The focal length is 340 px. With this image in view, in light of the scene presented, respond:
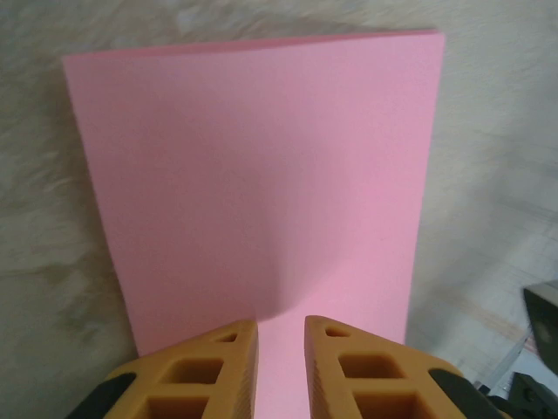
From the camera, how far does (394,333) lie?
5.90 inches

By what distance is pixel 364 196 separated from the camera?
10.0 centimetres

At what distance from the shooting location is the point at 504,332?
403 millimetres

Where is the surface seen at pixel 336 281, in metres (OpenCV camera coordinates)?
(0.019, 0.023, 0.107)

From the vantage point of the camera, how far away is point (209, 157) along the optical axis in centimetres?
6.5

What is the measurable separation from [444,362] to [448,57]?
0.294ft

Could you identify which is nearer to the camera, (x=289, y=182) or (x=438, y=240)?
(x=289, y=182)

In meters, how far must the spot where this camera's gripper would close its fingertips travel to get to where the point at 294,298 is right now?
0.010

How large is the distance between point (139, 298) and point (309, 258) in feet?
0.151

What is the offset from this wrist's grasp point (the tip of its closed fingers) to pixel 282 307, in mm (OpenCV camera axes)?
(1, -6, 2)

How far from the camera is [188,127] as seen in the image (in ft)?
0.197

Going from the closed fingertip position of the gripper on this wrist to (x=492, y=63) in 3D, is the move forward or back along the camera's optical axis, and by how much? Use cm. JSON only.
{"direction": "forward", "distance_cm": 3.3}

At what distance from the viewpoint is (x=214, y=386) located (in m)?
0.060

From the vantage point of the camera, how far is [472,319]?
267mm

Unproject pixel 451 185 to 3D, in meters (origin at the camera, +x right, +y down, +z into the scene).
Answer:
(0.075, -0.009, 0.144)

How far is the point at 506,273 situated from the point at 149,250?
31.5cm

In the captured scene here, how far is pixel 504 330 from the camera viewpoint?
0.398 m

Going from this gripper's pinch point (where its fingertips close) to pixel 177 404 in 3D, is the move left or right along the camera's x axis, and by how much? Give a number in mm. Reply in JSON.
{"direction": "left", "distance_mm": 18}

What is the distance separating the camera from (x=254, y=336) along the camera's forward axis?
84 millimetres

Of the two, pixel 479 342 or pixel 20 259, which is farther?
pixel 479 342

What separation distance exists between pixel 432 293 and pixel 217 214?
0.152 m

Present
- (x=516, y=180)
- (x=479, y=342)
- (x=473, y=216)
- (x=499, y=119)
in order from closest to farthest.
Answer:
(x=499, y=119)
(x=473, y=216)
(x=516, y=180)
(x=479, y=342)

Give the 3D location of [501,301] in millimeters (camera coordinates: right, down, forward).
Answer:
(214, 89, 318)

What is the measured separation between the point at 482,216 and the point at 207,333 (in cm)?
16.9

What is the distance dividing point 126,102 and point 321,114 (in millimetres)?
42

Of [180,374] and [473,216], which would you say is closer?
[180,374]

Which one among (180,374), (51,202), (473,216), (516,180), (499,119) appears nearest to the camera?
(51,202)
